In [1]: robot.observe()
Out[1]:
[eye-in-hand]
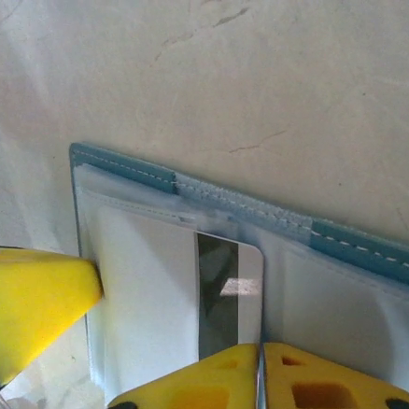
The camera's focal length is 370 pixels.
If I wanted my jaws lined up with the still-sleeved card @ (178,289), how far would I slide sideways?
0.024 m left.
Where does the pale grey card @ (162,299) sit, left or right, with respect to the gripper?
Left.
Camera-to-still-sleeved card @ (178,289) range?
0.107 m.
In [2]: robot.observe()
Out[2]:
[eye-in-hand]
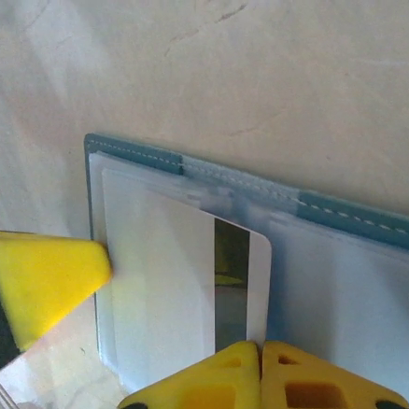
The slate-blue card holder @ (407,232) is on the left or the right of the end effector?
Right.
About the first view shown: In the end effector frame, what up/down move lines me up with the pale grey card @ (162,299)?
0.002 m up.
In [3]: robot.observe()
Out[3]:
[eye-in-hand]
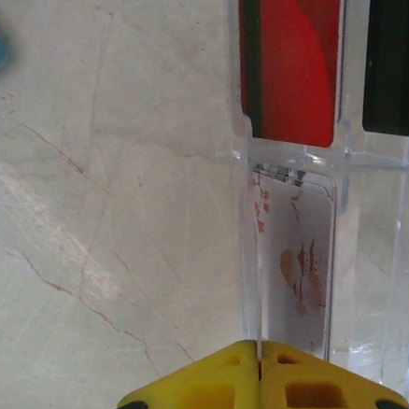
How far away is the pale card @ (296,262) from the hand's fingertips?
0.036 m.
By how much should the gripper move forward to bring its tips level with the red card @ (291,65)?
0.046 m.
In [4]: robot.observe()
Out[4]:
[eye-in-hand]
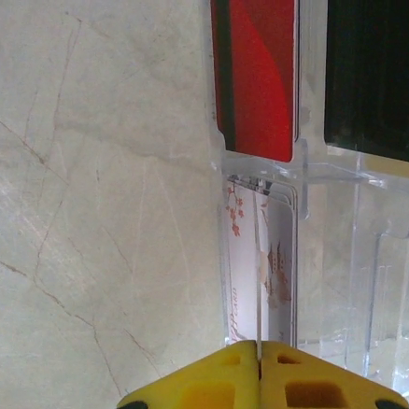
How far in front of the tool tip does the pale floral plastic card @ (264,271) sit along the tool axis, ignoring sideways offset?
0.047 m.
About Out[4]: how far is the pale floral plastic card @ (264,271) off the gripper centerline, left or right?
0.002 m right.
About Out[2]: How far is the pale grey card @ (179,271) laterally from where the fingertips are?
0.026 m left.
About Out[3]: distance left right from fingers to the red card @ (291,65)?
0.009 m right.
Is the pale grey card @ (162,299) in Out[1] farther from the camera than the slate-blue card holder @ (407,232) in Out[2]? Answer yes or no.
Yes.
